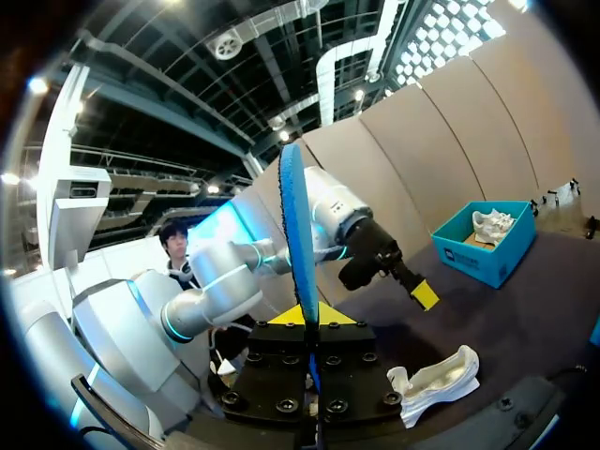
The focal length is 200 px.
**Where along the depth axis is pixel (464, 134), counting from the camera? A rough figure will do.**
Around 137 cm.

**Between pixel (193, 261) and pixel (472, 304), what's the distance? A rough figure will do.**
Around 77 cm.

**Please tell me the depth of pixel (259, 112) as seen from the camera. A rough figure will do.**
Around 474 cm.

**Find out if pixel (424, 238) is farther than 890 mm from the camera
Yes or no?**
Yes.

